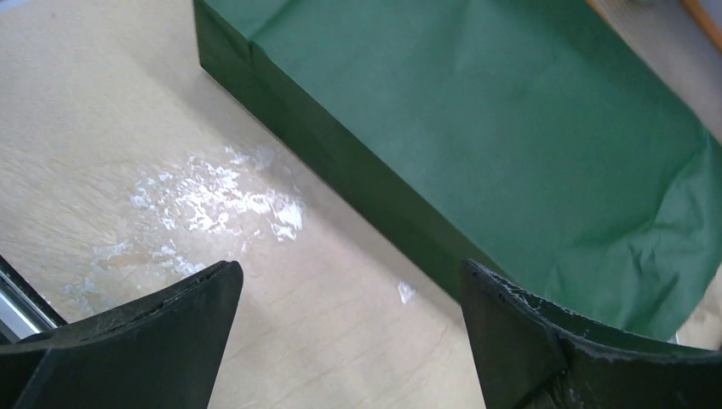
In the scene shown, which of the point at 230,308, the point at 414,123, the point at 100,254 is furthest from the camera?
the point at 100,254

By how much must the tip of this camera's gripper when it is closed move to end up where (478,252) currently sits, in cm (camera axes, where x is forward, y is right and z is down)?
(6.5, 7.3, 0.2)

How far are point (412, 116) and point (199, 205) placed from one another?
16.2cm

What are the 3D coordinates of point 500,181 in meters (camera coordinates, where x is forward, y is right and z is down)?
(0.220, 0.081, -0.016)

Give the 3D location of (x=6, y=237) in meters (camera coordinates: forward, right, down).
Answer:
(0.227, -0.225, 0.018)

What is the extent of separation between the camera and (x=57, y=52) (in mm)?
255

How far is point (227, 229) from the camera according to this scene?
264 millimetres

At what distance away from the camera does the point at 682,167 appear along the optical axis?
265 mm

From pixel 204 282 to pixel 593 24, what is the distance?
317 mm

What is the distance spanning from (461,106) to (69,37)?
10.99 inches

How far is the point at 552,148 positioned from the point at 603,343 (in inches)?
7.51

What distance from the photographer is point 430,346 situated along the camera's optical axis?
29.0 cm

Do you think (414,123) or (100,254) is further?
(100,254)

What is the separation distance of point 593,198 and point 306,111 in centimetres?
19.2

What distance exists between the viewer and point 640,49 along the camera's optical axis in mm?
427

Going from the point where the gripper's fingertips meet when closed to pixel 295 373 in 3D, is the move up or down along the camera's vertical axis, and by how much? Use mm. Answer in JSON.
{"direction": "down", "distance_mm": 93}

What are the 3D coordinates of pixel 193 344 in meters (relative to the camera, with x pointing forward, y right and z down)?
(0.108, -0.051, 0.040)

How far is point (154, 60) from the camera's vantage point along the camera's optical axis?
0.891 feet

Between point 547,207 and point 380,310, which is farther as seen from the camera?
point 380,310

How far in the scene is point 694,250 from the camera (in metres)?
0.249

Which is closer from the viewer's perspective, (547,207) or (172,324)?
(172,324)

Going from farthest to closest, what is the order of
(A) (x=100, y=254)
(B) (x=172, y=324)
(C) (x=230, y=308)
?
(A) (x=100, y=254) → (C) (x=230, y=308) → (B) (x=172, y=324)

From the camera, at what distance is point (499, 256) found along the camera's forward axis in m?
0.212

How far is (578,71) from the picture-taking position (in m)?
0.256

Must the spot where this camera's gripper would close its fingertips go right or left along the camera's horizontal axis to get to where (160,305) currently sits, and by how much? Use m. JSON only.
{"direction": "left", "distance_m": 0.046}

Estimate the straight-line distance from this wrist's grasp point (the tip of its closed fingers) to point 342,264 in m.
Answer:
0.137

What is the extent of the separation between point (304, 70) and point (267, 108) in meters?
0.059
